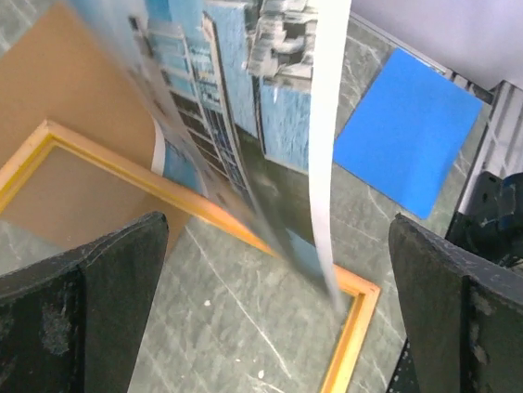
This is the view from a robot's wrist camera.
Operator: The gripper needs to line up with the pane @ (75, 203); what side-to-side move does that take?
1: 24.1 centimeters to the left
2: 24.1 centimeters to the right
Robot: 1
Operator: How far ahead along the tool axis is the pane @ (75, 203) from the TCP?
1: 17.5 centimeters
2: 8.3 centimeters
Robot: 1
